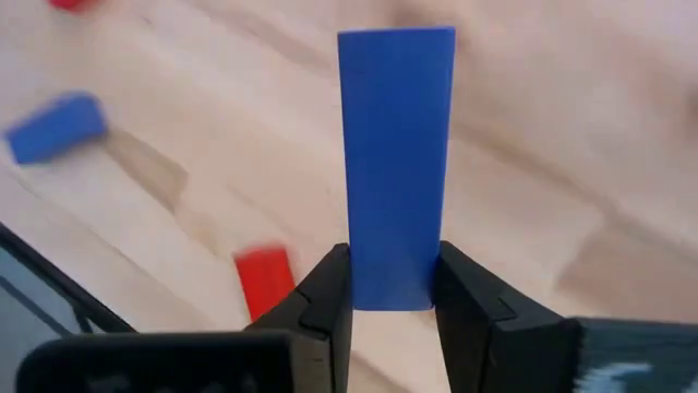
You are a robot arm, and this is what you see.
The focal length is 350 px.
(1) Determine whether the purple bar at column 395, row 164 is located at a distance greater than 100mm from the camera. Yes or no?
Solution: No.
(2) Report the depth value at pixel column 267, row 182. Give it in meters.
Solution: 0.187m.
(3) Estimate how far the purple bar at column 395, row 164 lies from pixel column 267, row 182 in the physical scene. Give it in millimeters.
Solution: 120mm.
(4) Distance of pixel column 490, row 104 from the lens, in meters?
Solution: 0.144m.
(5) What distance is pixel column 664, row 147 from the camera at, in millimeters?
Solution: 127mm.
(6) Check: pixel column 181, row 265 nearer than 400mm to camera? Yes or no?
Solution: Yes.
